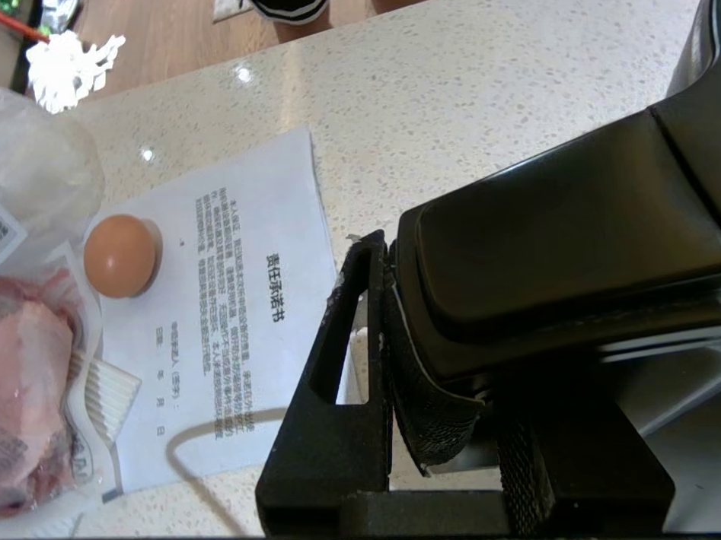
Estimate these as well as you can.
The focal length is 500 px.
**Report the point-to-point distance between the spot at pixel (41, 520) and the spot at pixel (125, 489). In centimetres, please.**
roughly 6.9 centimetres

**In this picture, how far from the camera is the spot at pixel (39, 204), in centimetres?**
roughly 38.7 centimetres

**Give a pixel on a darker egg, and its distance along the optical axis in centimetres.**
(119, 256), 33.6 centimetres

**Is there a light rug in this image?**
no

